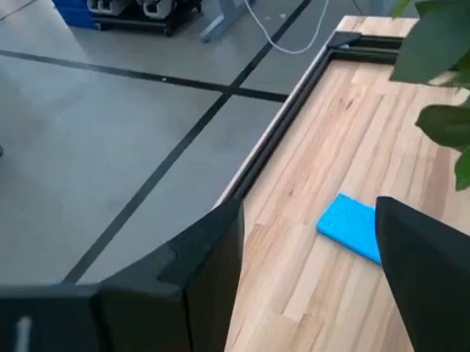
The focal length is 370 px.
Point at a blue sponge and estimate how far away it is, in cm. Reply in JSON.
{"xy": [347, 222], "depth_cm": 48.6}
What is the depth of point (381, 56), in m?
0.73
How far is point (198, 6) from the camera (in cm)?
316.7
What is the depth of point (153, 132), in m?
2.14
